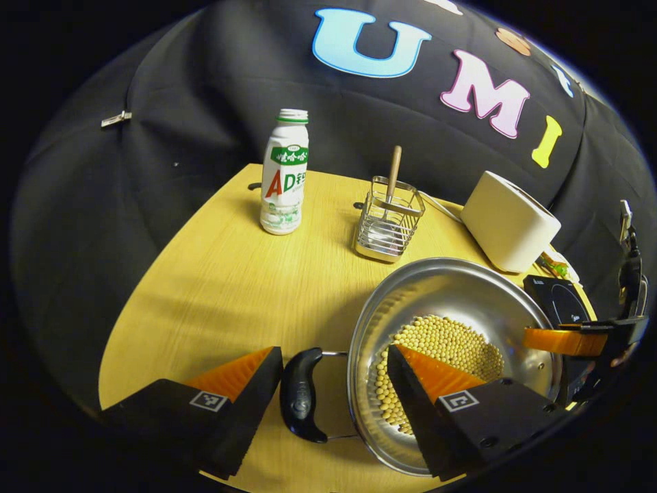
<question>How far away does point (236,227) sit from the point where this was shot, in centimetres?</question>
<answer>31.0 centimetres</answer>
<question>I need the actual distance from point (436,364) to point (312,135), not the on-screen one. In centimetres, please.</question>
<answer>60.5 centimetres</answer>
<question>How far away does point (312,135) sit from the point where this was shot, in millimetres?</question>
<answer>522 millimetres</answer>
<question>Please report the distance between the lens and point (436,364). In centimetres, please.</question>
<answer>10.6 centimetres</answer>
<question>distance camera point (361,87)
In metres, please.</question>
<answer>0.432 metres</answer>
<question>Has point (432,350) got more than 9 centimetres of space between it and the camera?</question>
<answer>Yes</answer>
